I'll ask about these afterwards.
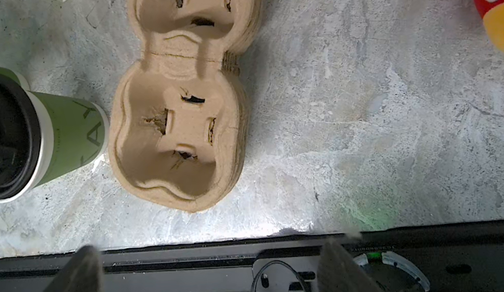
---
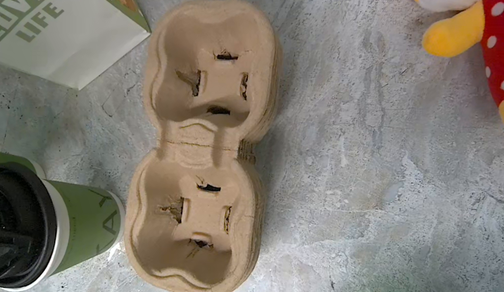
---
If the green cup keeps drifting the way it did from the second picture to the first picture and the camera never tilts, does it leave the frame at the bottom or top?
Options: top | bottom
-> top
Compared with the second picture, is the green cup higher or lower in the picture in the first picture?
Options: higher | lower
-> higher
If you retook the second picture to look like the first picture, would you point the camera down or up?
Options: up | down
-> down
